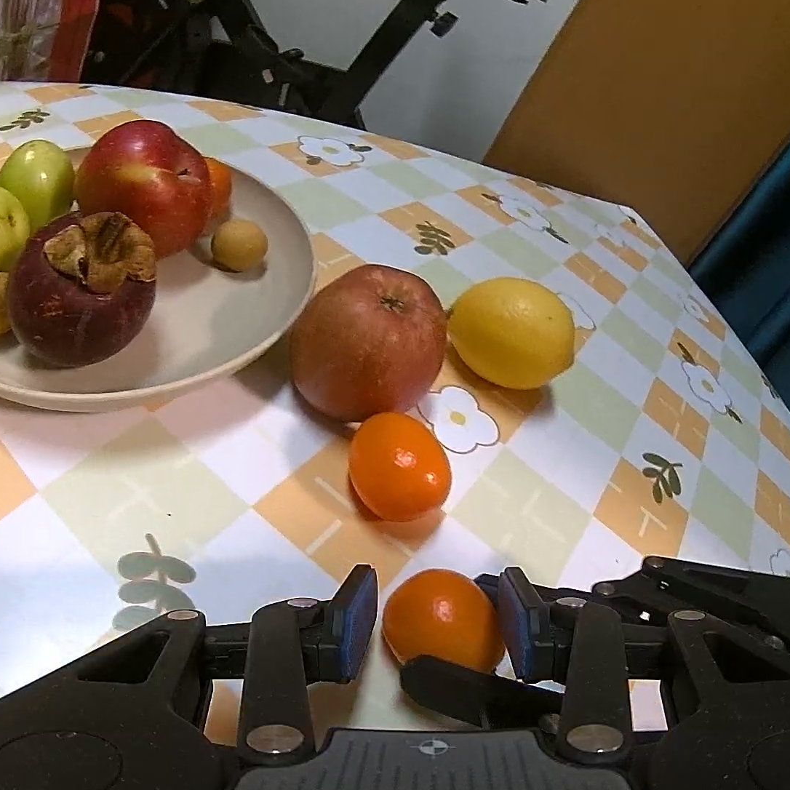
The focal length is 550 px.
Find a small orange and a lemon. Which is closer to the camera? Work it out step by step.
Small orange: at (399, 468), depth: about 18.6 cm
Lemon: at (511, 330), depth: about 24.5 cm
Compare the depths: 18.6 < 24.5
Closer to the camera: small orange
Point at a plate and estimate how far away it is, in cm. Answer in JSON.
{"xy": [212, 320], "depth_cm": 22.2}
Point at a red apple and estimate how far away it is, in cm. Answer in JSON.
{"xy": [140, 172], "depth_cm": 17.7}
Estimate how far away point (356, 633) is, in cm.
11.5
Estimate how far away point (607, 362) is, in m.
0.348
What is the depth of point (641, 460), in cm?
30.0
